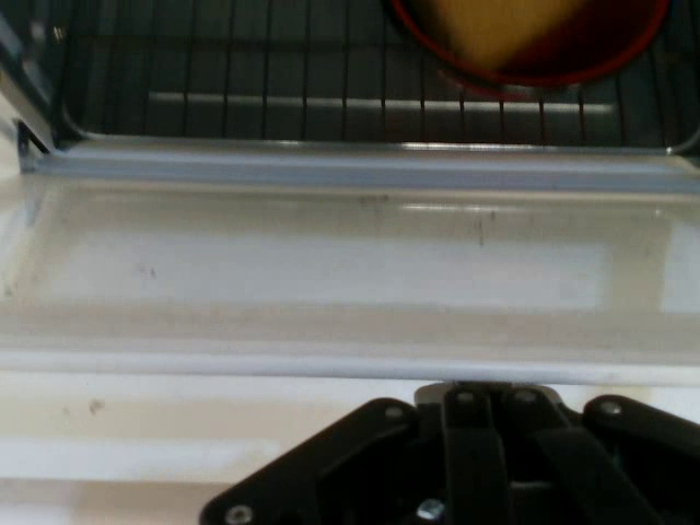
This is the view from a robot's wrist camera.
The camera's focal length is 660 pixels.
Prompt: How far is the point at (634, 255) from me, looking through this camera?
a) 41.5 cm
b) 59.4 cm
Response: a

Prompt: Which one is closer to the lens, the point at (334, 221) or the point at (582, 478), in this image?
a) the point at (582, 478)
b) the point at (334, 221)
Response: a

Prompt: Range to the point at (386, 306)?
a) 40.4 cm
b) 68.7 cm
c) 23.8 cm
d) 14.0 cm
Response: a

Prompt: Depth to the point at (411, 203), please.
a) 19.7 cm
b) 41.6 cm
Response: b

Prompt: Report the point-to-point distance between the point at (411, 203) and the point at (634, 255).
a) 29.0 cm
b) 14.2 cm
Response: b

